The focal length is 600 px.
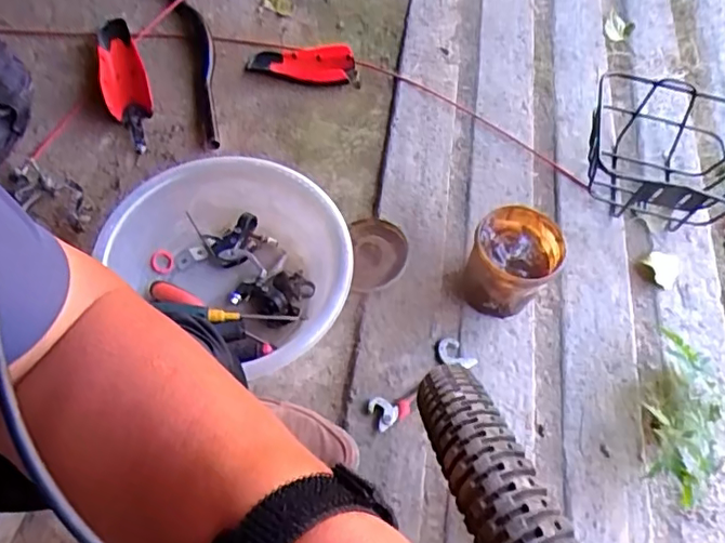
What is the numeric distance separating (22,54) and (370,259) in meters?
0.802

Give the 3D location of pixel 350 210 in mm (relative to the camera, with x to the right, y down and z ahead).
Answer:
(-22, -110, 1084)

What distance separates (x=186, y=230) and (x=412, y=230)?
1.245ft

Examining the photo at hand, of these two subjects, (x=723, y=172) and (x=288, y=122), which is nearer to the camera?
(x=723, y=172)

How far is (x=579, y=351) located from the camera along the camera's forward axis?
0.943m

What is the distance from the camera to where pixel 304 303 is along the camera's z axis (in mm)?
949

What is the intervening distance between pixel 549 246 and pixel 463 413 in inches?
21.31

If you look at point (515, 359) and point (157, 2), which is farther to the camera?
point (157, 2)

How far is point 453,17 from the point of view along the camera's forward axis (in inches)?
57.48

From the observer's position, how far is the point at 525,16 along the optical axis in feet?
4.777

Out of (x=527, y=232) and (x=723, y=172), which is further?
(x=723, y=172)

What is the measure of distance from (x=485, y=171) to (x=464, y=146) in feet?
0.245

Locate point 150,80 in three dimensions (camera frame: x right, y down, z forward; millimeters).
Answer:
(-414, -374, 1183)

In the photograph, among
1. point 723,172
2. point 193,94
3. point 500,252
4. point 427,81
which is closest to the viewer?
point 500,252

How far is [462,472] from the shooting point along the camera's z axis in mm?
399

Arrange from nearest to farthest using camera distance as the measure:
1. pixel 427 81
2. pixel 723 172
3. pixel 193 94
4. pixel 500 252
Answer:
pixel 500 252 → pixel 723 172 → pixel 193 94 → pixel 427 81

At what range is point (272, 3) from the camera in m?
1.428

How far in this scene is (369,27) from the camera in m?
1.445

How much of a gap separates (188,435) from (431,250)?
0.812m

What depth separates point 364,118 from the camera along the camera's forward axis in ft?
4.053

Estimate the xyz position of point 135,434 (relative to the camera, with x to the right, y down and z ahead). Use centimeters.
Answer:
(-9.2, 6.6, 24.6)

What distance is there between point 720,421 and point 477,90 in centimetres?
79.8

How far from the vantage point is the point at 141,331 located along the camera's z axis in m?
0.286
